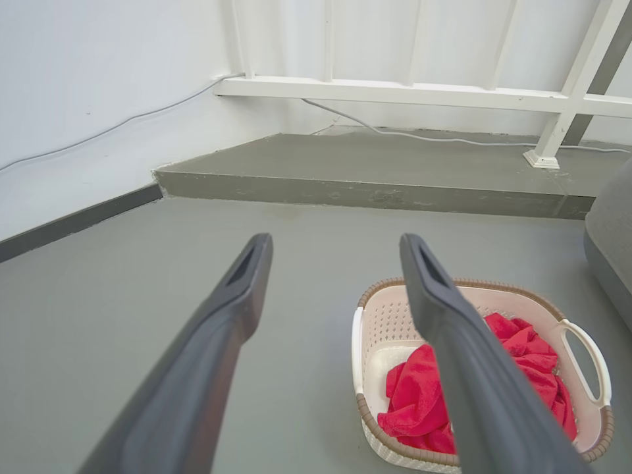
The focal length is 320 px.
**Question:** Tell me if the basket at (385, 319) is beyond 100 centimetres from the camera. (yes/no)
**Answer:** no

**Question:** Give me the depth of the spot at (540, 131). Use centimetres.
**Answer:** 97.9 centimetres

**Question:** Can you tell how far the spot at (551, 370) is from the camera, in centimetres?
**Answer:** 40.7 centimetres

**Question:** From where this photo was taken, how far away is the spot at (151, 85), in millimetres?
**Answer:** 686 millimetres

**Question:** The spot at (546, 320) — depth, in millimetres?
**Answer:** 439 millimetres

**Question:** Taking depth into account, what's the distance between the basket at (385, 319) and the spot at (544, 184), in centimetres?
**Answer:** 59.2 centimetres

